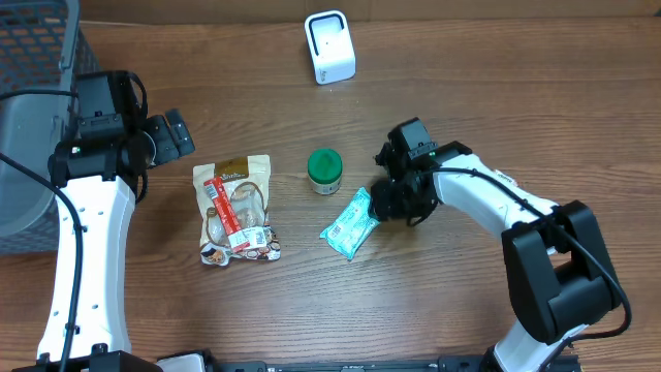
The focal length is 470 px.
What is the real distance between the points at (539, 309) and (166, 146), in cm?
51.8
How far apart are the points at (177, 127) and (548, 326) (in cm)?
54.3
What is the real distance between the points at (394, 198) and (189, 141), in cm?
34.8
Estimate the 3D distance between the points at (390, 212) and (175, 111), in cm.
38.5
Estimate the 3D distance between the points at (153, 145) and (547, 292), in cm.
51.6
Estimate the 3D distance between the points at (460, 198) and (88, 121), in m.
0.46
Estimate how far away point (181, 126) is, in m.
0.69
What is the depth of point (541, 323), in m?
0.47
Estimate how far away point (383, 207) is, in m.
0.81
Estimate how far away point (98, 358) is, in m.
0.39
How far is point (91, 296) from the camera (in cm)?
41.6
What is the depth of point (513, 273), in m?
0.49
